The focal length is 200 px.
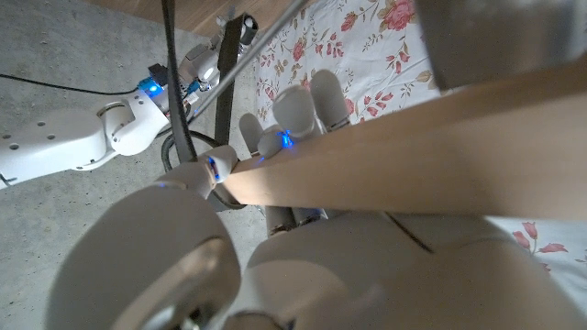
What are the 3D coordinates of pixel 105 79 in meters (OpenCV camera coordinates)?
(-0.529, -0.240, 0.587)

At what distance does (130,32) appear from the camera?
0.612 m

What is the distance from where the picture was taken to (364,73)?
19.54 inches

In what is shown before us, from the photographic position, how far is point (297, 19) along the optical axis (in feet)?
2.068

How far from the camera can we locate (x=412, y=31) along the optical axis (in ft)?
1.348

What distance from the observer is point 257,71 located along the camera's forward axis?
822 mm

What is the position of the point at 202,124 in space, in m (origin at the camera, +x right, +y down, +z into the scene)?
(-0.335, -0.163, 0.787)

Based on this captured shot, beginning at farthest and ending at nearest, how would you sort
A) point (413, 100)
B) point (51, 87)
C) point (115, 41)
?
point (115, 41) → point (51, 87) → point (413, 100)

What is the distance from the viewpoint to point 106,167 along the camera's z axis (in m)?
0.609

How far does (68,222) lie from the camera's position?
1.857 feet

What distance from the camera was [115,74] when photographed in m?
0.599

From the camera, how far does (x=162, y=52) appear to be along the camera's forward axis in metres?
0.672

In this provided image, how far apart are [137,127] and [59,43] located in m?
0.419

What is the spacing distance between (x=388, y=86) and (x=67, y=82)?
0.813 metres

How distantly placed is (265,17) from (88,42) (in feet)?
1.616

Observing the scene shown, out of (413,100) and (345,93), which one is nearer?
(413,100)

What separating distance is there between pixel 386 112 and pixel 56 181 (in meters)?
0.860

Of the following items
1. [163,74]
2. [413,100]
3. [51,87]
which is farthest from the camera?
[51,87]

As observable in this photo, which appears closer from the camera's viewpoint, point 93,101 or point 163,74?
point 163,74

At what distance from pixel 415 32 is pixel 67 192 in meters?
0.924

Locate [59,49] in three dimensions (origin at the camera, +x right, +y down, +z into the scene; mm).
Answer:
(-588, -285, 523)

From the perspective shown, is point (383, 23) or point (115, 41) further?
point (115, 41)

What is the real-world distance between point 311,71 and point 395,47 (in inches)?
9.62
